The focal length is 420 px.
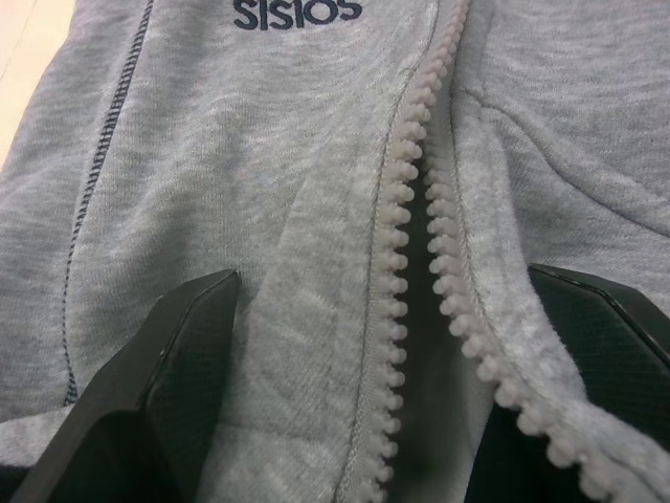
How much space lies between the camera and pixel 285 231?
0.087m

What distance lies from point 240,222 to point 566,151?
8.2 centimetres

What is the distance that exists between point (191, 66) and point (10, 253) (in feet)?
0.232

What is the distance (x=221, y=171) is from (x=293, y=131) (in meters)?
0.022

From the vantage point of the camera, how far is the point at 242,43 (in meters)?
0.128

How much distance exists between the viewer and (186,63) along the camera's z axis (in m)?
0.124

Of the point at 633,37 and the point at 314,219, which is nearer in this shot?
the point at 314,219

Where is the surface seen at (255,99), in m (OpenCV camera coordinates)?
(-0.023, -0.044, 0.118)

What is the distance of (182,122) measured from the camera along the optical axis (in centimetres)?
11.5

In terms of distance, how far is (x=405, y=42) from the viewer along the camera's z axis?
10.1 centimetres

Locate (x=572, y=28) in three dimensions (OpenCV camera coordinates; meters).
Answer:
(0.069, -0.065, 0.118)

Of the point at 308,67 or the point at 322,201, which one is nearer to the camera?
the point at 322,201

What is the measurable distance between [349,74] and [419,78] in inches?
1.36

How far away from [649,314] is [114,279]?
0.102 m

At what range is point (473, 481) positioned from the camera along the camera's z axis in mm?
62

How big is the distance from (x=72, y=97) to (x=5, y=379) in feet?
0.266

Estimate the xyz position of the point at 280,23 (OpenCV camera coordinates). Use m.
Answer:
(-0.017, -0.073, 0.130)

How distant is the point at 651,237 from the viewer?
0.094m

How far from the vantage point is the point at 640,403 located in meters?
0.062

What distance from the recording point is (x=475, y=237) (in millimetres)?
70

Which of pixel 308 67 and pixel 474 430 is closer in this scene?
pixel 474 430
